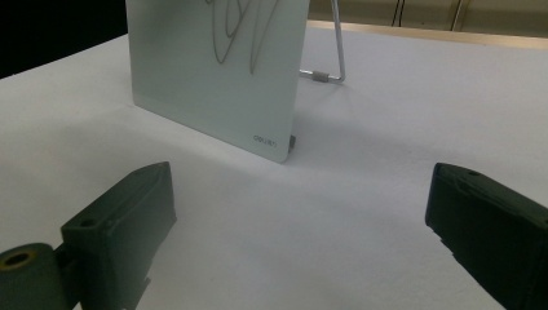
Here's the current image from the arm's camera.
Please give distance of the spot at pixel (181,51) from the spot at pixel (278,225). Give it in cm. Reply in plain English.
Close to 17.7 cm.

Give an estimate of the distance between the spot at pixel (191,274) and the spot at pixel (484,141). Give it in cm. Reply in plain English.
I get 22.8 cm.

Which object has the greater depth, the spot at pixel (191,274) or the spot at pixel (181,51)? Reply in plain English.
It would be the spot at pixel (181,51).

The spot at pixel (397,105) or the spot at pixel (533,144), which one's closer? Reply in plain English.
Should be the spot at pixel (533,144).

